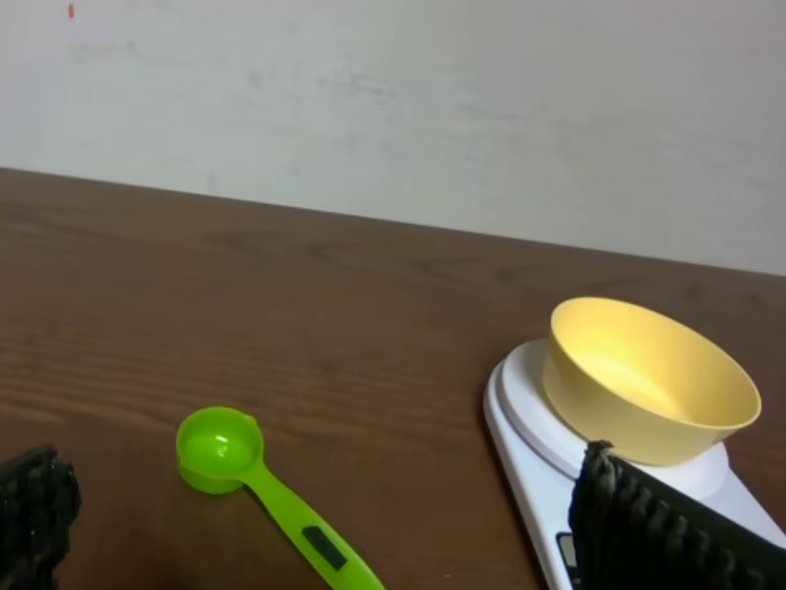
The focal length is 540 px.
- Is the tool tip closer to the pale yellow bowl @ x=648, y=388 or the scale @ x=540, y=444?
(A) the scale (B) the pale yellow bowl
- A
